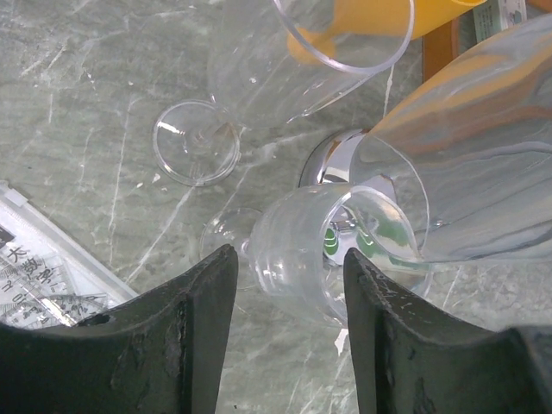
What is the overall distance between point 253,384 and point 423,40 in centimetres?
39.4

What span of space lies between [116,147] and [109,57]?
0.219ft

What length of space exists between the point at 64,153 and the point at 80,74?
0.058 meters

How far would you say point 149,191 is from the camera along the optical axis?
28.3 cm

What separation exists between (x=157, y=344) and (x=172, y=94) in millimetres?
258

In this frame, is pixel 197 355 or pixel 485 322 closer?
pixel 197 355

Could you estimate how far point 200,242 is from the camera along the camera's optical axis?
0.965 feet

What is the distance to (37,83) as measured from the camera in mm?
260

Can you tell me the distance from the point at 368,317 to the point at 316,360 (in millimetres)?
262

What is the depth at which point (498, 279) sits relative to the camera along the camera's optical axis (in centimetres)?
43.2

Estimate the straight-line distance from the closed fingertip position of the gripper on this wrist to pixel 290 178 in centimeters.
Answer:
18.6

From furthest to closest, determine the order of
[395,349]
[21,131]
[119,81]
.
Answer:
[119,81], [21,131], [395,349]

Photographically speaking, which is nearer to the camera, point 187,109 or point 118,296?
point 118,296

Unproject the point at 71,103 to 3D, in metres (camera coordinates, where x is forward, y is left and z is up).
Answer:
(0.267, 0.141, 0.072)

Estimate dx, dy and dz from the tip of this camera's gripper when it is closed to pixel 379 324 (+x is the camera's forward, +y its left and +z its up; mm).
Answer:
(-72, -16, -6)

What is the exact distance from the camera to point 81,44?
273mm

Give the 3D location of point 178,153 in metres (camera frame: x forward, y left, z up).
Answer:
(0.293, 0.074, 0.041)

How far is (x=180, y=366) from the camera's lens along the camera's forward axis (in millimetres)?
83

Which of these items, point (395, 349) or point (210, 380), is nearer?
point (395, 349)

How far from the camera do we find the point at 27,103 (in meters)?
0.257

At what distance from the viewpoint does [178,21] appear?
0.988 feet

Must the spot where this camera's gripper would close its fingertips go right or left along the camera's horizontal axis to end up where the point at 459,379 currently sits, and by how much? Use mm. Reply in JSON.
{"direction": "right", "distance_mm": 17}

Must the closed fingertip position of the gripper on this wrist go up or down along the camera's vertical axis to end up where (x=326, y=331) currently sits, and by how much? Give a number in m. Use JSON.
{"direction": "down", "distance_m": 0.094}

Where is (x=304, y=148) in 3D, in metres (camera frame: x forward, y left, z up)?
(0.338, -0.027, 0.053)

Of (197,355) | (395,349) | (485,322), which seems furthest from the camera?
(485,322)

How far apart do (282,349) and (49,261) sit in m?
0.185

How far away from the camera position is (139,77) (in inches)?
11.26
